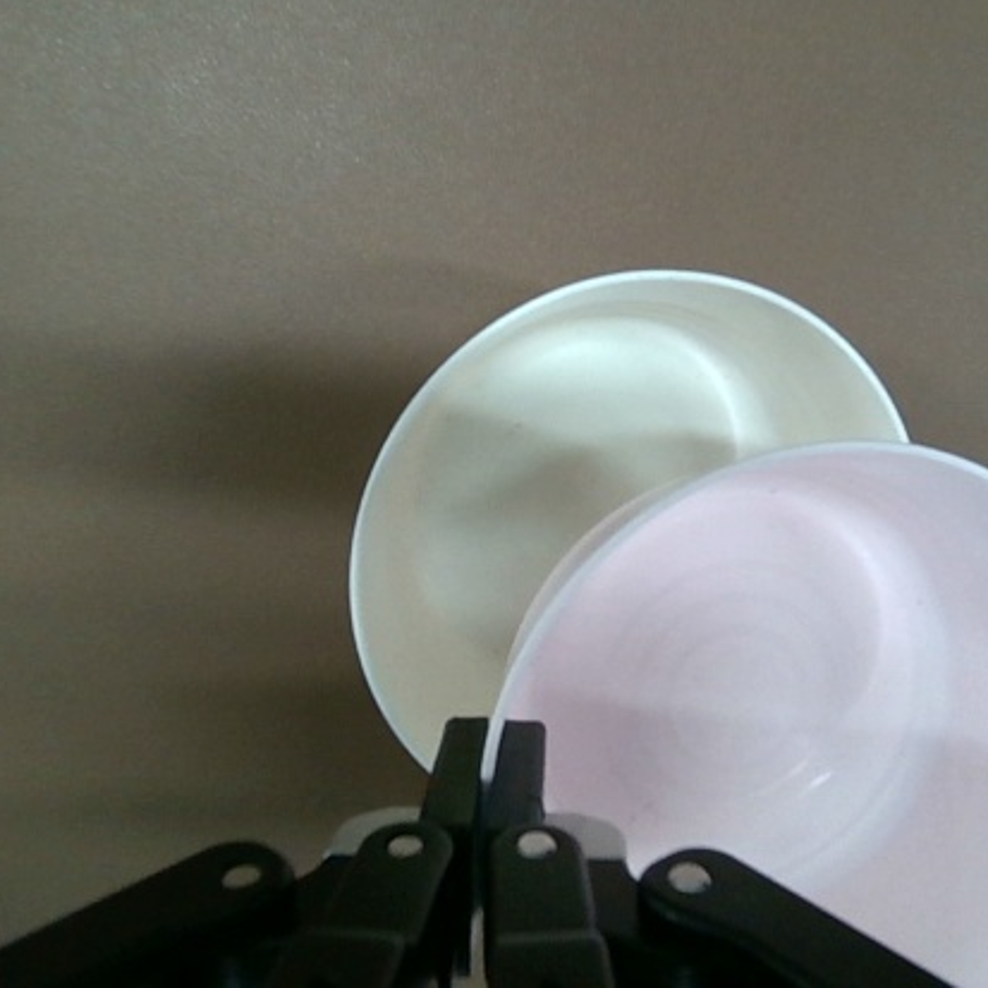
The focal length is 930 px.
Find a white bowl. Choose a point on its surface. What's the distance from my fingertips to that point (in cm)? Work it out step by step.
Where the fingertips would meet: at (492, 774), depth ≈ 16.4 cm
White bowl: at (616, 388), depth ≈ 21.5 cm
Forward = object depth - fingertip depth = 21.5 - 16.4 = 5.1 cm
Right of the fingertips ≈ 2.5 cm
Down from the fingertips ≈ -7.0 cm
Distance = √(forward² + right² + down²) = √(5.1² + 2.5² + (-7.0)²) = 9.0 cm
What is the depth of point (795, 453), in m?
0.147
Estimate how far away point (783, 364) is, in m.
0.214
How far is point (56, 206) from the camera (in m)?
0.189
